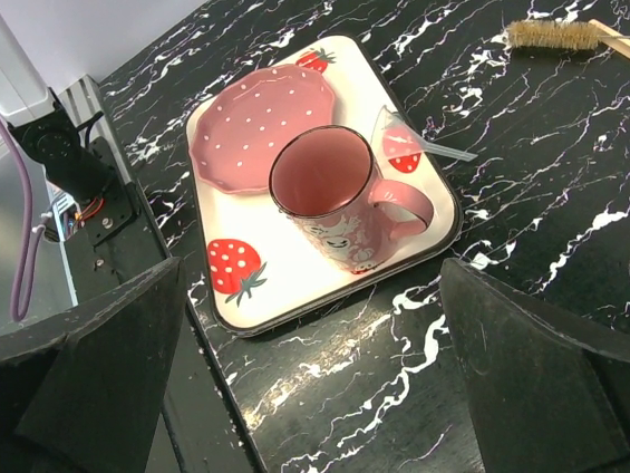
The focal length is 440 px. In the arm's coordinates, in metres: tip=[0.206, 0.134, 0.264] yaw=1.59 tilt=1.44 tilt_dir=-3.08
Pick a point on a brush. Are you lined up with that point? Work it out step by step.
Brush: at (567, 35)
Going straight down, the gripper lands at: (418, 392)
Gap right in the image ≈ 0.201 m
Gap up in the image ≈ 0.329 m
Image right, in the arm's axes = (cos(yaw), sin(yaw)) = (cos(1.59), sin(1.59)) = (-0.019, 1.000)
Image up, in the arm's axes = (-sin(yaw), cos(yaw)) = (-1.000, -0.019)
Move = gap right × image right + gap up × image up = 0.201 × (-0.019, 1.000) + 0.329 × (-1.000, -0.019) = (-0.333, 0.195) m
New position = tip + move = (0.206, 0.134) + (-0.333, 0.195) = (-0.127, 0.329) m
Distance to move = √((-0.333)² + 0.195²) = 0.386 m
Lined up (within 0.02 m)? 0.386 ≥ 0.02, so no
